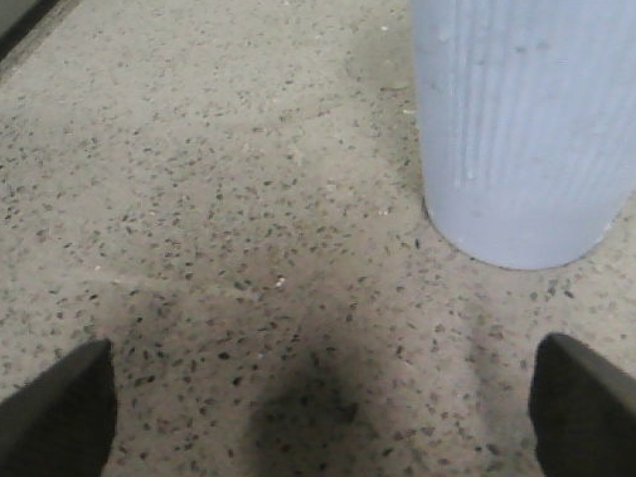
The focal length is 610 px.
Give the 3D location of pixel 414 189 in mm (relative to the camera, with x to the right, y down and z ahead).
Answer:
(33, -17, 210)

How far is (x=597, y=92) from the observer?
0.125 m

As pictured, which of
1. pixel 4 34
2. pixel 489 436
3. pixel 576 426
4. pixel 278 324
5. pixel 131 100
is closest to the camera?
pixel 576 426

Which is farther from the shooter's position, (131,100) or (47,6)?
(47,6)

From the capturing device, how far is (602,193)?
0.155 metres

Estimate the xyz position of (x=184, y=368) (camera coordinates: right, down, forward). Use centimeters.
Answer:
(-3.6, 3.5, 17.1)

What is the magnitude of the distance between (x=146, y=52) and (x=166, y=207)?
0.336 ft

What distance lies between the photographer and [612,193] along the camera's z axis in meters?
0.157

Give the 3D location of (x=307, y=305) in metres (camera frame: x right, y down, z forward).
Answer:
(-0.003, 0.020, 0.182)

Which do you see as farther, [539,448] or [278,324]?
[278,324]

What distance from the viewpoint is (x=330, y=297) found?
0.600 feet

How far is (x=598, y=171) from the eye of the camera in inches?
5.76

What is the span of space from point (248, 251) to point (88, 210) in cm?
6.0

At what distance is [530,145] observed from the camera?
142 mm

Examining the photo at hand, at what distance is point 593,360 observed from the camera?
0.315 ft

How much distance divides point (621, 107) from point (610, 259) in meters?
0.071

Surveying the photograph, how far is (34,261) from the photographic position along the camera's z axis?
19.9 cm

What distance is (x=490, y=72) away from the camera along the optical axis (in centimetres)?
13.2

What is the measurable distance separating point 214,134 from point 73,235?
0.065 m

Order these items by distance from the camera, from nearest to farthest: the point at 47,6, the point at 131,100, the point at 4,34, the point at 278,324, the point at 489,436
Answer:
the point at 489,436 < the point at 278,324 < the point at 131,100 < the point at 4,34 < the point at 47,6

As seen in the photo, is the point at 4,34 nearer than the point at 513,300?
No

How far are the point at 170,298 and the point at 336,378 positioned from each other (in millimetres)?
56

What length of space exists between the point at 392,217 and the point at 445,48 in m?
0.076
